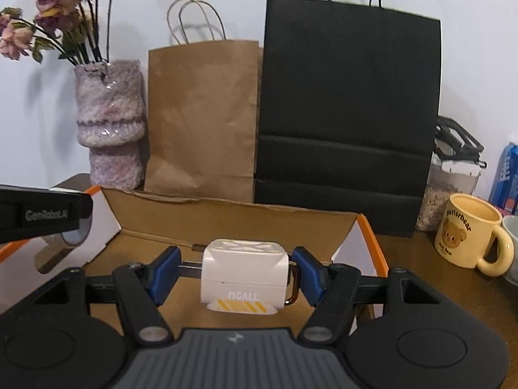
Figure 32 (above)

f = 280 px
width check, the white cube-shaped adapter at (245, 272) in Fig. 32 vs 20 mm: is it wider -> Yes.
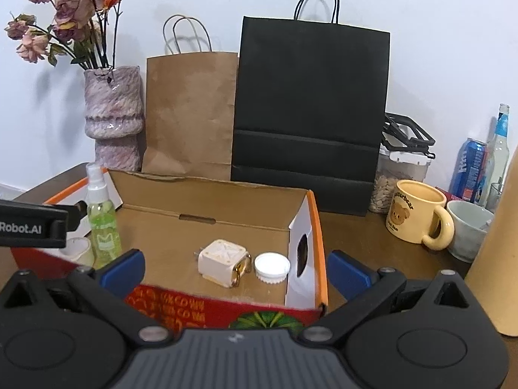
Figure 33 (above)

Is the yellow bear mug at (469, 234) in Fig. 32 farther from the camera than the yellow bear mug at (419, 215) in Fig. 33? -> No.
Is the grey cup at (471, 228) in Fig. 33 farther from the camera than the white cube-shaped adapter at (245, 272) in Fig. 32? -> Yes.
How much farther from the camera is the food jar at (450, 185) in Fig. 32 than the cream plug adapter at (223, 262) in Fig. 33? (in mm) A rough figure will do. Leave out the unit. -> 50
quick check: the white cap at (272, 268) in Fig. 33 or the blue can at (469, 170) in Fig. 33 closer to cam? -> white cap
